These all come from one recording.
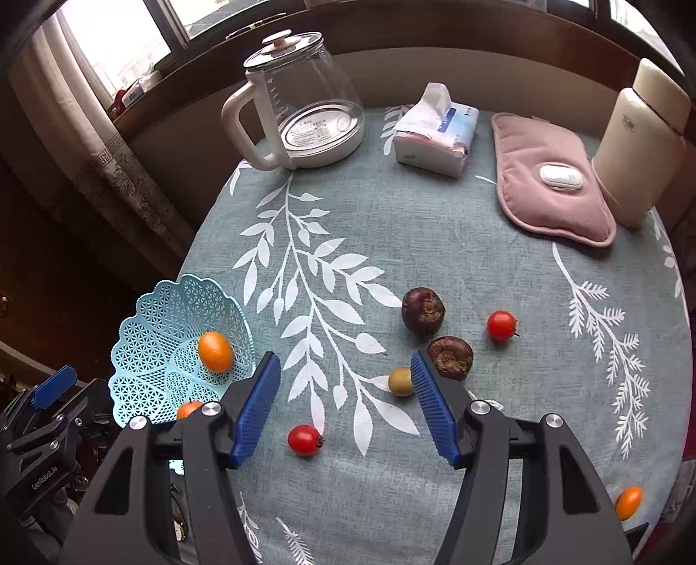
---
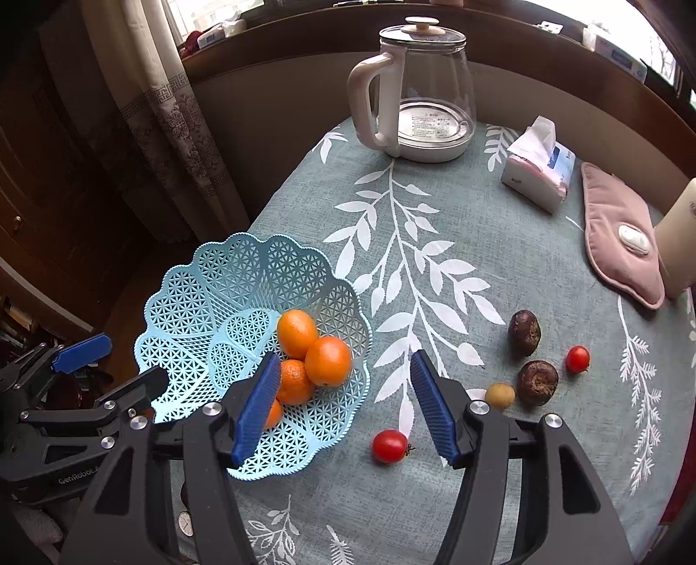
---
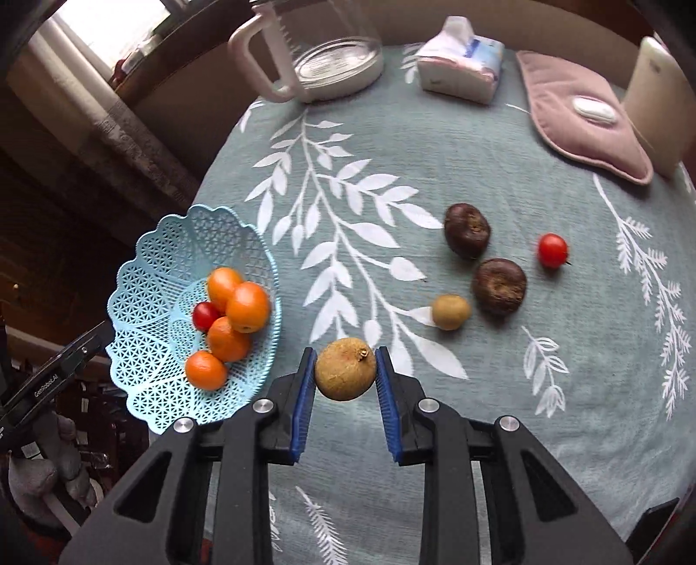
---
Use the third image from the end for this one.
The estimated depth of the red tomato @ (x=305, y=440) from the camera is 201 mm.
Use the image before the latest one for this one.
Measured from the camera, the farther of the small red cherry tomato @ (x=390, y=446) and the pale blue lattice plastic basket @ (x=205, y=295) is the pale blue lattice plastic basket.
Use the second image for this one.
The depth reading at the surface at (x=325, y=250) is 290 mm.
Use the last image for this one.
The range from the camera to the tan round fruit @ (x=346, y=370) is 103 mm.
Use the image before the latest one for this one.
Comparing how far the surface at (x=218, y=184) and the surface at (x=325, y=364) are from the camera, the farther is the surface at (x=218, y=184).
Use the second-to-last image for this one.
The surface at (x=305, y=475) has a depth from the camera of 193 mm.
